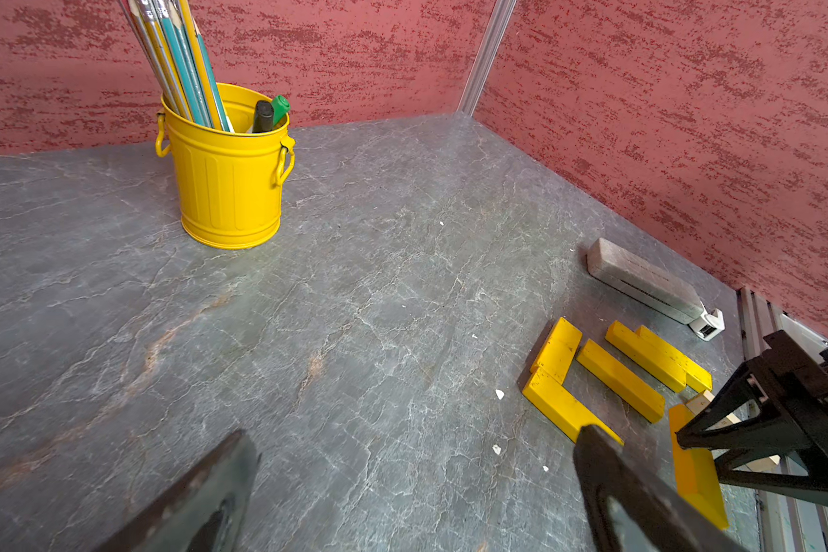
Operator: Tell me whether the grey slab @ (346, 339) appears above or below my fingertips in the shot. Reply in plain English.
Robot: The grey slab @ (346, 339) appears above the fingertips in the shot.
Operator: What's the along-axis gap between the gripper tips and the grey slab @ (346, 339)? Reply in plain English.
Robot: 17.3 cm.
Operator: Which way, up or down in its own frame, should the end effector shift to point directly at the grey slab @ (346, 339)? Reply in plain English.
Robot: Move down.
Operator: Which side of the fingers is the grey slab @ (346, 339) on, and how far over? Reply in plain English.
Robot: It's 6.4 cm left.
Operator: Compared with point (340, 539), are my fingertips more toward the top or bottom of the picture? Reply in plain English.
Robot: The fingertips are closer to the top edge than point (340, 539).
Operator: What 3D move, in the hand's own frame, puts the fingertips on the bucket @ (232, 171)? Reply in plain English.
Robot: You'd move 15.4 cm left, 2.3 cm up and 21.4 cm forward.
